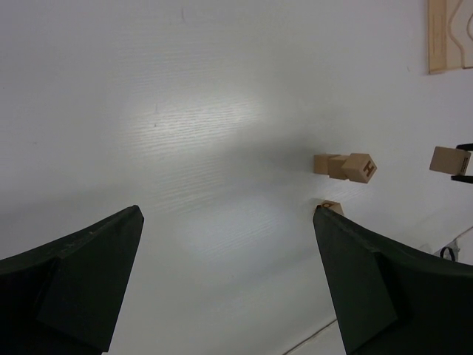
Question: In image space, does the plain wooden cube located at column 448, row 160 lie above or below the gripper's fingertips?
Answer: Above

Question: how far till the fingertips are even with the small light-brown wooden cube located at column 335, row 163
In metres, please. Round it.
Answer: 0.21

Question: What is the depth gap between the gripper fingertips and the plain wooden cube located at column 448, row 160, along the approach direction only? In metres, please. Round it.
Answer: 0.15

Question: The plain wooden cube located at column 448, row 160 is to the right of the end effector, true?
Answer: Yes

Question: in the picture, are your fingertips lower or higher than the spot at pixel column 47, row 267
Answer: Higher

